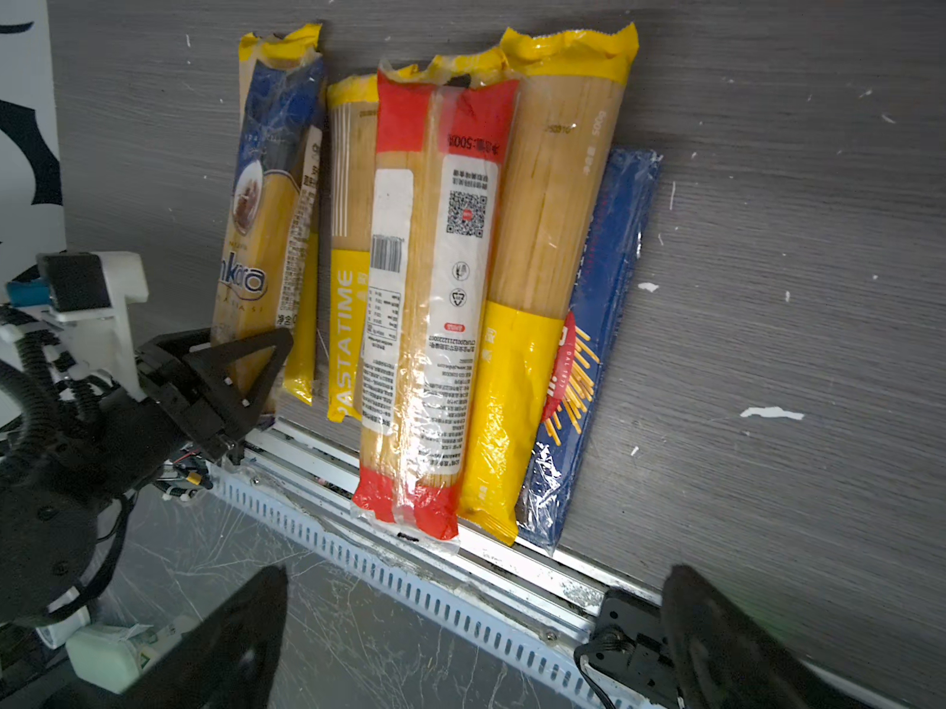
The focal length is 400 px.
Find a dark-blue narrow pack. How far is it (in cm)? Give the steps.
Location: (599, 306)
Endpoints: (533, 544), (638, 150)
Apparent size = sqrt((638 - 533)**2 + (544 - 150)**2) = 408 px
Real size ~ 26.6 cm
Distance from the camera = focal length * real size / apparent size = 400 * 26.6 / 408 = 26.1 cm
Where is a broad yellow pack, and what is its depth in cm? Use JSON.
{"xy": [546, 276], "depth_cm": 25.1}
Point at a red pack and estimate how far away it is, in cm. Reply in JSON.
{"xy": [428, 306], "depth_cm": 25.0}
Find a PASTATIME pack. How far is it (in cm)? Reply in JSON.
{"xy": [346, 276], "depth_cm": 33.7}
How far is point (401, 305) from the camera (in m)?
0.256
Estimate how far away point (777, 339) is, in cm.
25.7
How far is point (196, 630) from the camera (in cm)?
7.1
